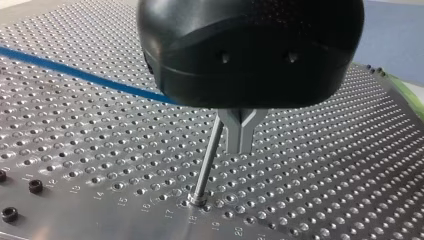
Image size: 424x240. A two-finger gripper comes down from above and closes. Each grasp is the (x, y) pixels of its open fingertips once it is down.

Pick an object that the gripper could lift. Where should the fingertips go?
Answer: [[194, 143], [226, 165]]

